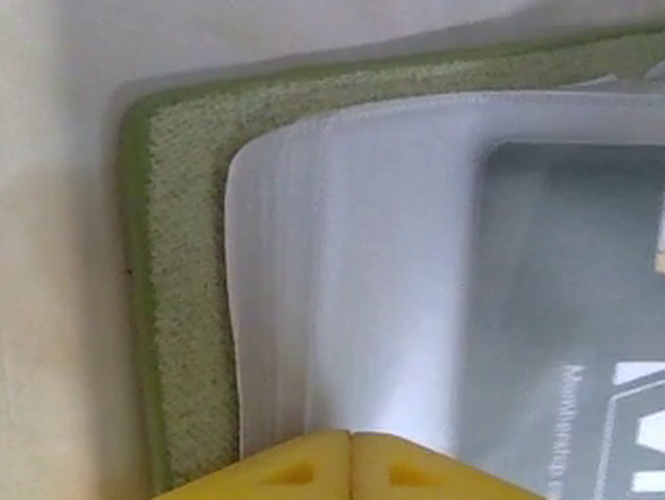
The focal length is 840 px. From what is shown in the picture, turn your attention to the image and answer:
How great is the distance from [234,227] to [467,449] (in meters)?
0.04

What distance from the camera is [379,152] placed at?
8.8 cm

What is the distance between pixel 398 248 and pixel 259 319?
0.02 metres

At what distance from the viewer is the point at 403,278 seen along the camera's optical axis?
0.09 m

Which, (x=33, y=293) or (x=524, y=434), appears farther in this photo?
(x=524, y=434)

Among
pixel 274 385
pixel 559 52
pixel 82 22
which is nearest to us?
pixel 82 22

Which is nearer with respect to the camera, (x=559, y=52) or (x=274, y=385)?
(x=274, y=385)

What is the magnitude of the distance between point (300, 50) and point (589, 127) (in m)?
0.04

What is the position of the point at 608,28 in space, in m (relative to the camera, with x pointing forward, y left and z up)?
(0.118, -0.040, 0.032)

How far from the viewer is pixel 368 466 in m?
0.08

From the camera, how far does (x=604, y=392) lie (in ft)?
0.34

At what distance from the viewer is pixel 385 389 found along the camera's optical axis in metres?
0.09

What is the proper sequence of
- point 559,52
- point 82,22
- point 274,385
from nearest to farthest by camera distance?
point 82,22, point 274,385, point 559,52

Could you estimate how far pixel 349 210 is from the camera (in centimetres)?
8.7

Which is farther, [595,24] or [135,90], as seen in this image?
[595,24]

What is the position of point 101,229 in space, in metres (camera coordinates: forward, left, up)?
(0.074, 0.020, 0.002)

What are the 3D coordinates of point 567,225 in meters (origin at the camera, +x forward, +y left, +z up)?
(0.098, -0.027, 0.003)

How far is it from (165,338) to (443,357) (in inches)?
1.31

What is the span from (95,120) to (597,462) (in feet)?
0.25

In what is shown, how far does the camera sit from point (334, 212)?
0.09m

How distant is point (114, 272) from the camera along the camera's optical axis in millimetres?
77

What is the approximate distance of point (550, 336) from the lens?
10.1 centimetres
